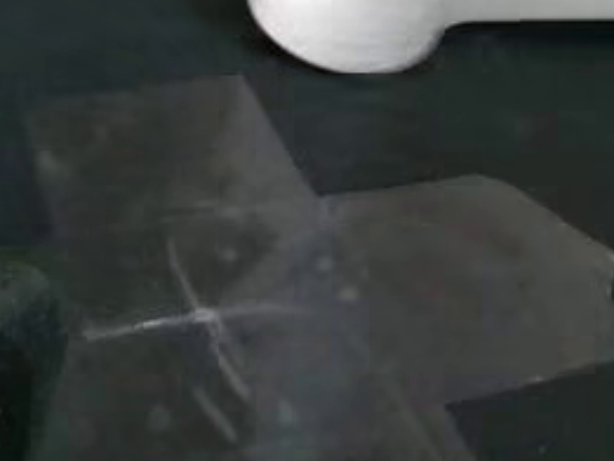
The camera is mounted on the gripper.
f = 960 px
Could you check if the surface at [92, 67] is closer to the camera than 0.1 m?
no
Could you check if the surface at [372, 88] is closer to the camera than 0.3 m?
yes
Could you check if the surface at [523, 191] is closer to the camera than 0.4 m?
yes
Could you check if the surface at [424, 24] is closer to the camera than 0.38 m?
yes
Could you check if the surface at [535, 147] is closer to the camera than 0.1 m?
no
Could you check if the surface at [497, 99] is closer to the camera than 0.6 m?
yes
